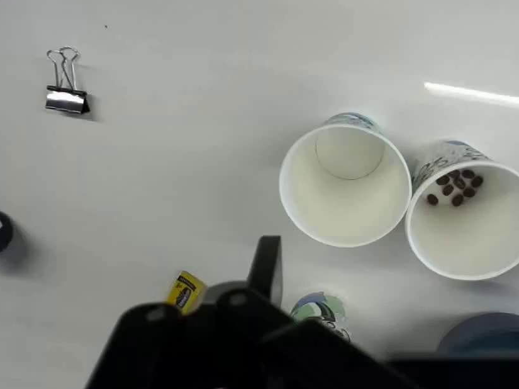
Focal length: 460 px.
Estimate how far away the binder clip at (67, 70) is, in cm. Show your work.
Actual size ≈ 5.6 cm
Edge pixels: (67, 46), (67, 111)
Apparent size = 111 - 46 = 65 px
Distance from the camera = focal length × actual size / apparent size = 460 × 5.6 / 65 = 39.6 cm
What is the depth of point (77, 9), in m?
0.39
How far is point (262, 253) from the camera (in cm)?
14.1
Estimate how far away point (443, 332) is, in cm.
47.8
